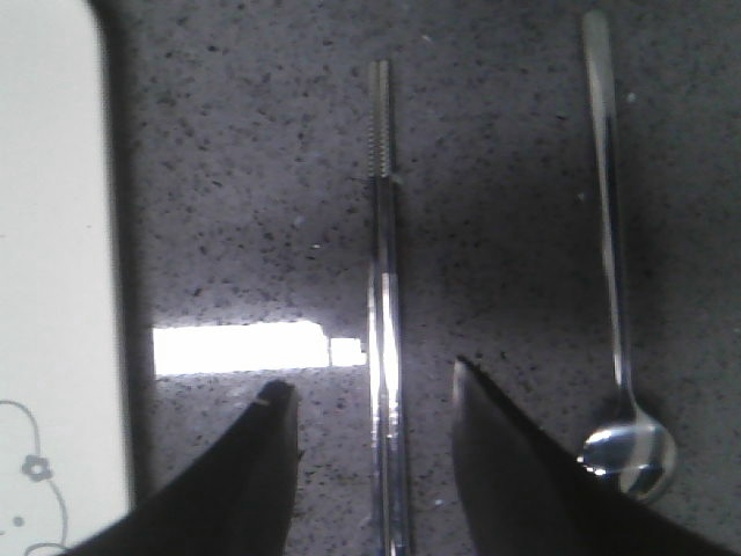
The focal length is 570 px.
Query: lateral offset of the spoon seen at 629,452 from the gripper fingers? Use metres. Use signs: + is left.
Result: -0.094
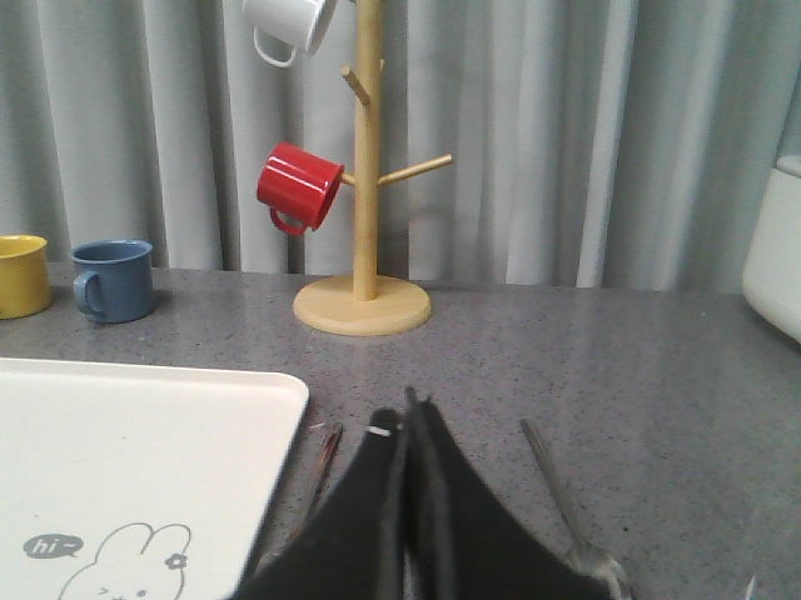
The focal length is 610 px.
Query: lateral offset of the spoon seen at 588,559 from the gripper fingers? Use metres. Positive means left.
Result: -0.101
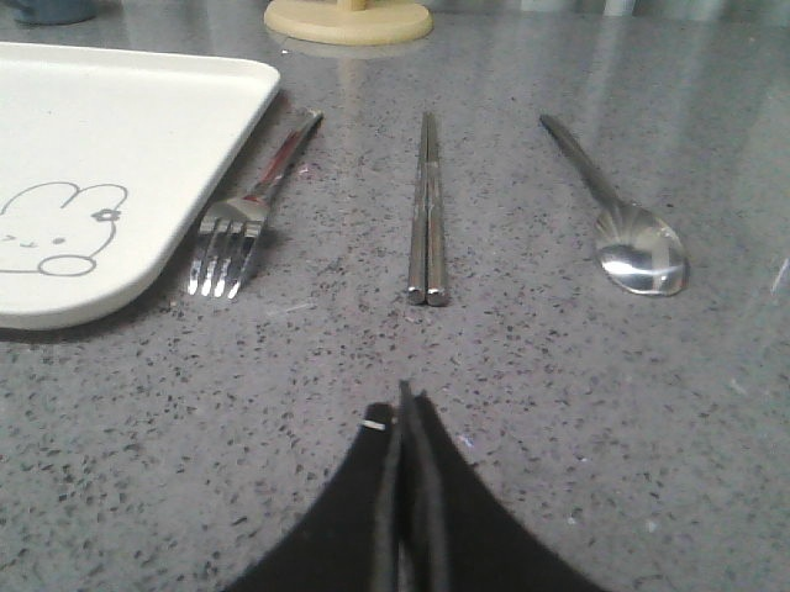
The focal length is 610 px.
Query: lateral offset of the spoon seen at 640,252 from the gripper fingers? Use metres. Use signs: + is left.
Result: -0.100
